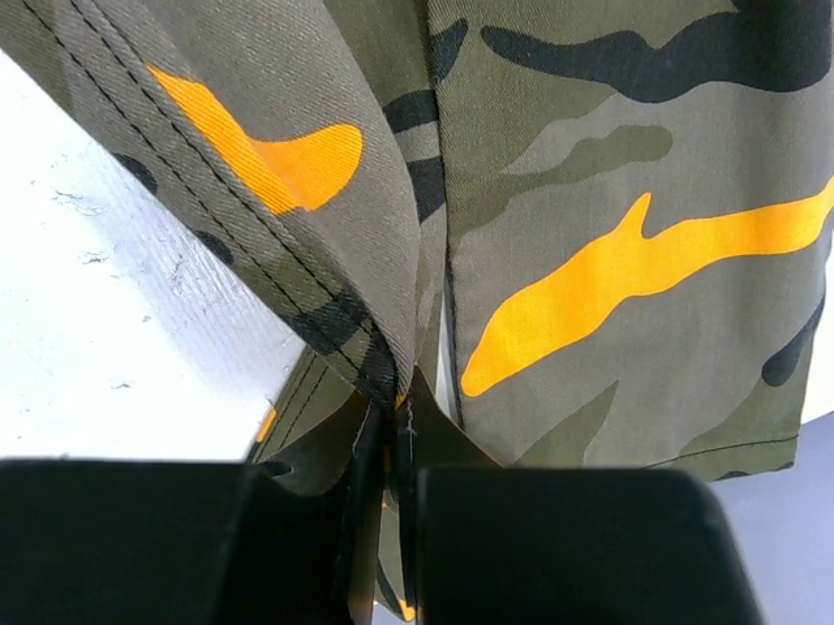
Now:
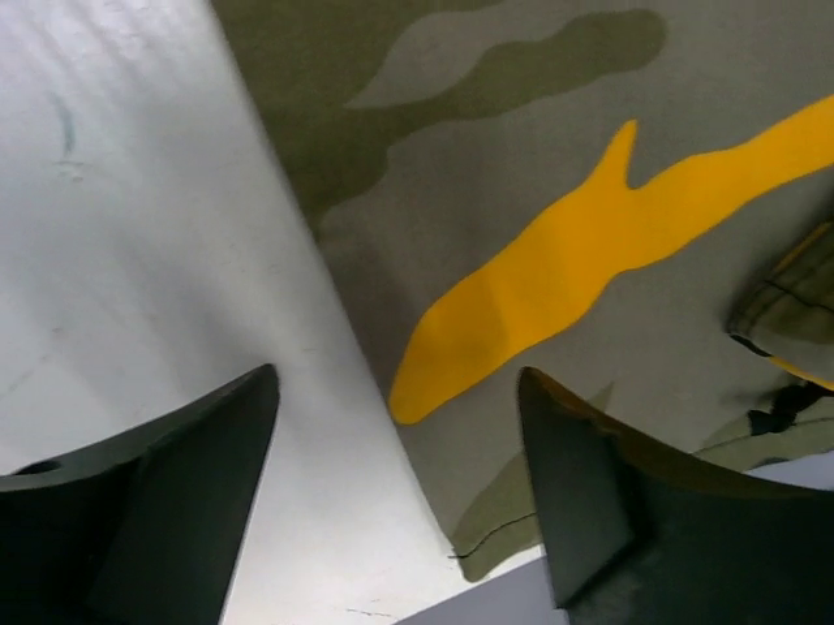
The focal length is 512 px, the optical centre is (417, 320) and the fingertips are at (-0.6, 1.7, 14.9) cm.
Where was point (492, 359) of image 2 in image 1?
[535, 352]
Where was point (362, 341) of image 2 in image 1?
[453, 327]
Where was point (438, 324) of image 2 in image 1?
[504, 320]
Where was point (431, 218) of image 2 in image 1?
[517, 242]
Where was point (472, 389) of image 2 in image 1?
[517, 375]
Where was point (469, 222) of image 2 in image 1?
[539, 247]
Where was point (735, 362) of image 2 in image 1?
[709, 380]
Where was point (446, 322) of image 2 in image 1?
[509, 319]
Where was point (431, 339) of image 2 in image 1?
[498, 331]
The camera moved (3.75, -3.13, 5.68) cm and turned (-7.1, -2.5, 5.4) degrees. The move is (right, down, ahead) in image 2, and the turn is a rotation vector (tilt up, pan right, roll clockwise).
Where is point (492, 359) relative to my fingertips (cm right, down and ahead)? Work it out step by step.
Match in image 1: (535, 352)
Lens distortion: small
Corrected for the turn = (535, 352) rotated by (7.1, 2.5, -5.4) degrees = (558, 276)
Shift in y = 276 − 359 = -83 px
Pixels from centre = 276 − 320 = -44 px
Depth = (focal length × move down − pixels from centre × move ahead) / shift = (512 × (-3.13) − (-44) × 5.68) / (-83) = (-1602.56 − (-249.92)) / (-83) = -1352.64 / (-83) = 16.3 cm
Right of the camera = (x − centre x) × depth / focal length = (492 − 417) × 16.3 / 512 = 2.4 cm
Down from the camera = (y − centre y) × depth / focal length = (359 − 320) × 16.3 / 512 = 1.2 cm
Offset = (right, down, depth) − fingertips = (2.4, 1.2, 16.3) − (-0.6, 1.7, 14.9) = (3.0, -0.5, 1.4) cm
Is that point where the fingertips would close? maybe
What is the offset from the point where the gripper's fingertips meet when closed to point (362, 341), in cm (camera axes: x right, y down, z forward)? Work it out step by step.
Match in image 1: (453, 327)
Lens distortion: small
Corrected for the turn = (453, 327) rotated by (7.1, 2.5, -5.4) degrees = (473, 259)
Shift in x = 473 − 362 = 111 px
Pixels from centre = 473 − 417 = 56 px
Depth = (focal length × move right − pixels from centre × move ahead) / shift = (512 × 3.75 − 56 × 5.68) / 111 = (1920 − 318.08) / 111 = 1601.92 / 111 = 14.4 cm
Right of the camera = (x − centre x) × depth / focal length = (362 − 417) × 14.4 / 512 = -1.5 cm
Down from the camera = (y − centre y) × depth / focal length = (341 − 320) × 14.4 / 512 = 0.6 cm
Offset = (right, down, depth) − fingertips = (-1.5, 0.6, 14.4) − (-0.6, 1.7, 14.9) = (-0.9, -1.1, -0.5) cm
Is that point where the fingertips would close? maybe
